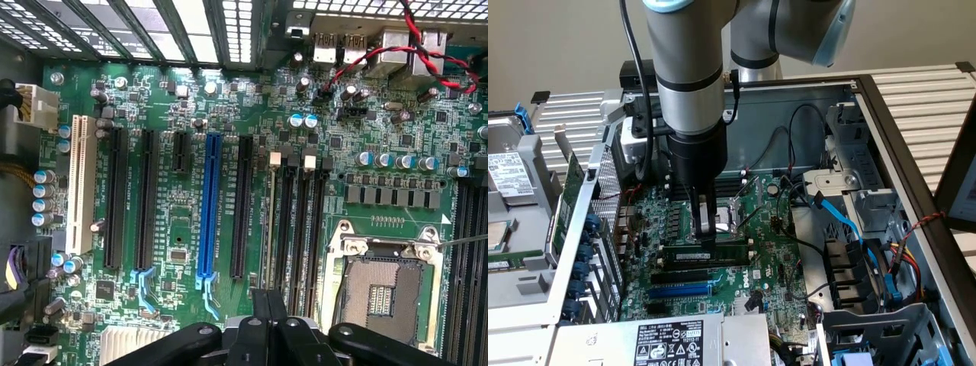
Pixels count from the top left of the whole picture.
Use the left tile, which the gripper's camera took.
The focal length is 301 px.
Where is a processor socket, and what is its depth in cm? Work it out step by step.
Pixel: (381, 285)
Edges: (324, 275), (439, 289)
Size in the image = sqrt((439 - 324)**2 + (289 - 275)**2) = 116 px
Actual size ~ 7.8 cm
Depth = focal length * actual size / size in the image = 301 * 7.8 / 116 = 20.2 cm
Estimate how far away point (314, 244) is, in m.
0.20
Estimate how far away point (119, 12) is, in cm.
13.6
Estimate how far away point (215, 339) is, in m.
0.09
